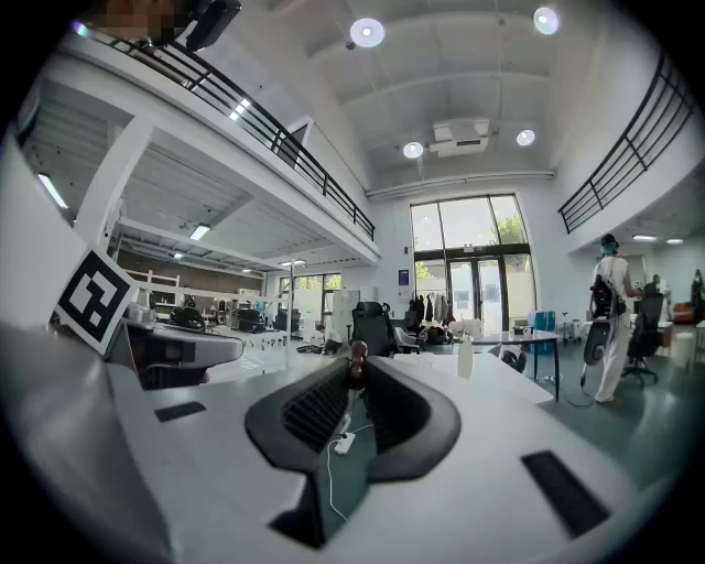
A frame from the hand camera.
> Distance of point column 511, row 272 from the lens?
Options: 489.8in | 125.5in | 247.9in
125.5in
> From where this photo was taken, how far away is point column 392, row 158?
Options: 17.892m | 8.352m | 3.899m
3.899m
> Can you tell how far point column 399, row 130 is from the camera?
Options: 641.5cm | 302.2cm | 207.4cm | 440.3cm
302.2cm
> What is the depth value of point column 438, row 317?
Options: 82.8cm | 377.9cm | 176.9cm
377.9cm
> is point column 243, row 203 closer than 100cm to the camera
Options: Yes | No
No
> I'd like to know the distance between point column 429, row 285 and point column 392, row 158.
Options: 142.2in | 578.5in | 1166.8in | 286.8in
142.2in
